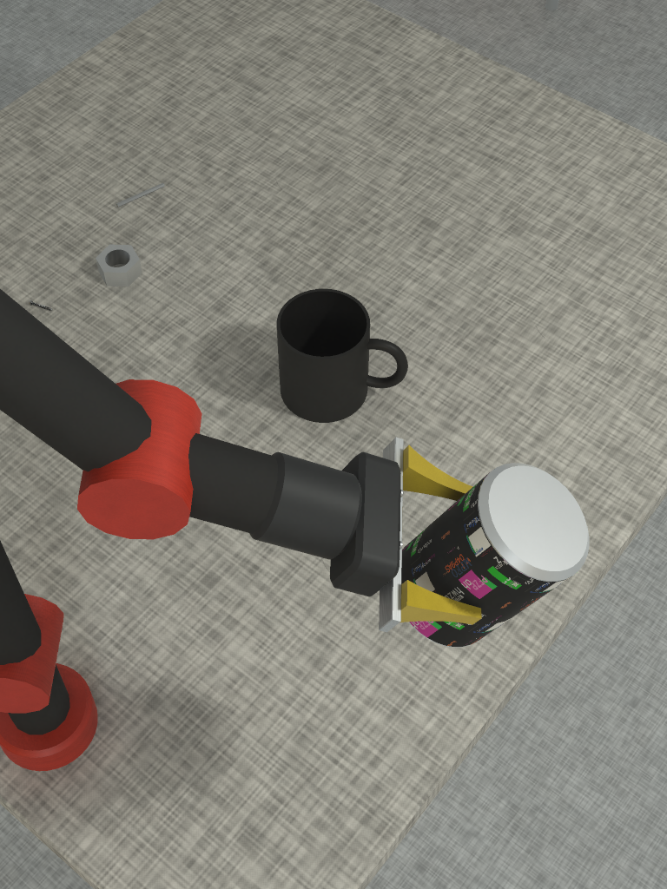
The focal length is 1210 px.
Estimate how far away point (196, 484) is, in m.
0.638
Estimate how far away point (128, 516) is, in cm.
63.7
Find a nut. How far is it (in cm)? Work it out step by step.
Pixel: (116, 258)
Opposite edges: (114, 244), (123, 285)
Apparent span = √((123 − 114)² + (285 − 244)²) = 42 px
True span ≈ 4.4 cm
Distance from the camera = focal length × true span ÷ apparent span = 1210 × 4.4 ÷ 42 = 126.8 cm
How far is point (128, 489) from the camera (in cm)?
61.5
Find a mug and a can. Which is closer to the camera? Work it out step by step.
Mug: pixel (326, 336), depth ≈ 114.6 cm
Can: pixel (498, 549), depth ≈ 66.1 cm
Comparison: 66.1 < 114.6
Answer: can
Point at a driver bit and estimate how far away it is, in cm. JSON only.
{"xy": [140, 194], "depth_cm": 129.6}
